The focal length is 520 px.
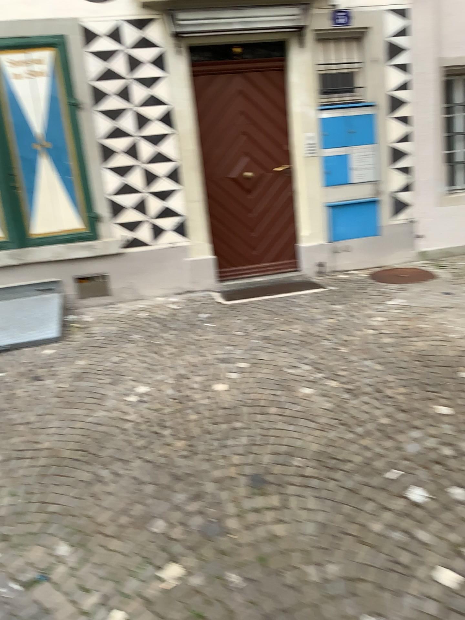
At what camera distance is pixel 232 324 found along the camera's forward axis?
4.45 meters

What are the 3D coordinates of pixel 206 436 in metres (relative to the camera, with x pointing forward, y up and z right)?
(2.82, -0.70, -0.15)

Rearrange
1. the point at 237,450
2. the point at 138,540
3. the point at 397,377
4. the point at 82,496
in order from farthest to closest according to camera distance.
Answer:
1. the point at 397,377
2. the point at 237,450
3. the point at 82,496
4. the point at 138,540

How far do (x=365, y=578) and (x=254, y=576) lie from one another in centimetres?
40

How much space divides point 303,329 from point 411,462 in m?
1.85

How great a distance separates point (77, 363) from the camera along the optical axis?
4.05 metres

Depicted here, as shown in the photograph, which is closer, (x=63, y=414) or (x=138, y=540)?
(x=138, y=540)

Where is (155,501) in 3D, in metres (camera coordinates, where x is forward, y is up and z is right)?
(2.36, -0.88, -0.36)

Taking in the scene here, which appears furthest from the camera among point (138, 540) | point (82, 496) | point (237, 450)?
point (237, 450)

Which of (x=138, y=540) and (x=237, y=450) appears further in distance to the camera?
(x=237, y=450)

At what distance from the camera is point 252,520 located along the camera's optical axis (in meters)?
2.17

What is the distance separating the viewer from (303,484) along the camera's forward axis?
7.71 ft

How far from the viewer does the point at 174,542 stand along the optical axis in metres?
2.10

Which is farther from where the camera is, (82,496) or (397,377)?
(397,377)

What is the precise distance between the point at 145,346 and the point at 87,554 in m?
2.24

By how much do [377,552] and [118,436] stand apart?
1.56 meters

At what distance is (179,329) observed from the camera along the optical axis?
451 cm

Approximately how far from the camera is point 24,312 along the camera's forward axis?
4.88m

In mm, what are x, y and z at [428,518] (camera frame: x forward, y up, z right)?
(2070, -839, 780)

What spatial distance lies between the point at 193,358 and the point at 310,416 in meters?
1.23

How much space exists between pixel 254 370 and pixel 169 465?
3.57 feet

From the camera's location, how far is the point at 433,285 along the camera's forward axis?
16.2 ft

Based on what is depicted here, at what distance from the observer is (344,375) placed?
331 centimetres
